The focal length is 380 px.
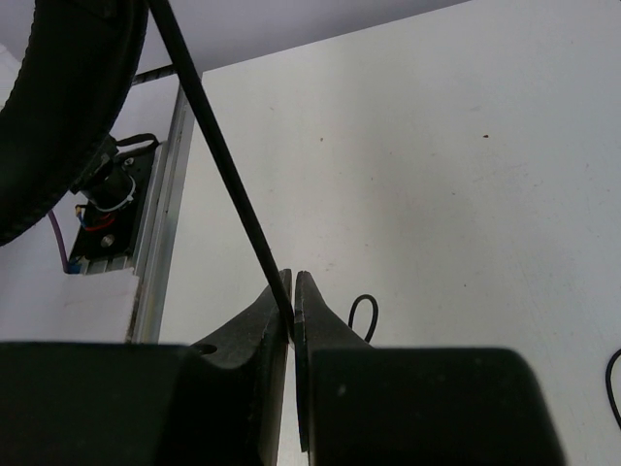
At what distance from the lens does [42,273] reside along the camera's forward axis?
1.720ft

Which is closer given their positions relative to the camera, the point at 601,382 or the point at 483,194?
the point at 601,382

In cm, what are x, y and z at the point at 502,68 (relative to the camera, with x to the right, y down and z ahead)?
(26.6, -23.7, 52.4)

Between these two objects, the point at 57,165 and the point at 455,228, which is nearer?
the point at 57,165

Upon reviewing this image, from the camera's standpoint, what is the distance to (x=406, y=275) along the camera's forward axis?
1.296 ft

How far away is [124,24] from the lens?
108mm

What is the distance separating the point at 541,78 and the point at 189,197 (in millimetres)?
501

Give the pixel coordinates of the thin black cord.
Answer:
(228, 165)

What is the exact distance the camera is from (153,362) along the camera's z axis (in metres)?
0.033

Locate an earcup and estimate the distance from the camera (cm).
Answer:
(58,108), 12.3 cm

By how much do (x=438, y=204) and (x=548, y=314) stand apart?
15.7cm

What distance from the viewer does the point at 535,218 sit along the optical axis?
1.291 feet

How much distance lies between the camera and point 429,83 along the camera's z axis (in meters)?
0.541

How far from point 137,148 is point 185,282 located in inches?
11.42

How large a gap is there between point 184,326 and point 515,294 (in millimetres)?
344

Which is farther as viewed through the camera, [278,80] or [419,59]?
[278,80]

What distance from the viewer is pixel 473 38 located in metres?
0.572

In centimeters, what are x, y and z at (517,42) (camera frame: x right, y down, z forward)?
(30.0, -28.5, 54.5)

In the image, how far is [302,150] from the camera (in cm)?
53.0
